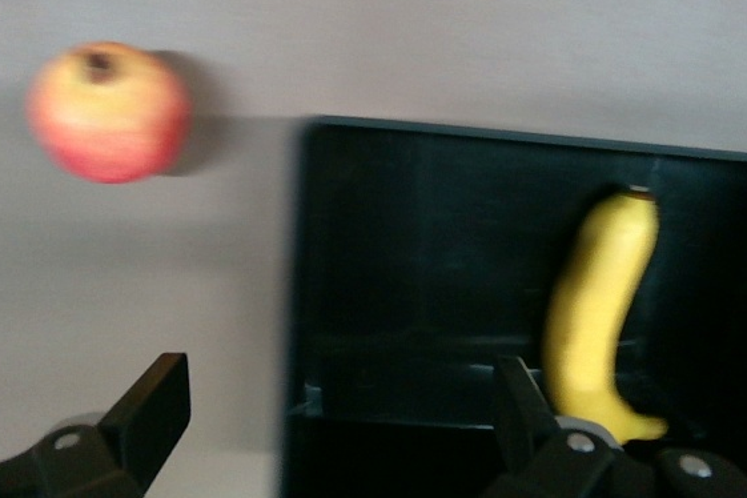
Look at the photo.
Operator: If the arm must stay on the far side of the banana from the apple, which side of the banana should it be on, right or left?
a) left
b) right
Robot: b) right
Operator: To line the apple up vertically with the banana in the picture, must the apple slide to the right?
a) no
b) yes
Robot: b) yes
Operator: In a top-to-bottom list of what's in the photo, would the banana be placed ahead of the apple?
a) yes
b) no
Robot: b) no
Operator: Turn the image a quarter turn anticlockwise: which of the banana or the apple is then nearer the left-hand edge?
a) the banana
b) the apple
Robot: b) the apple
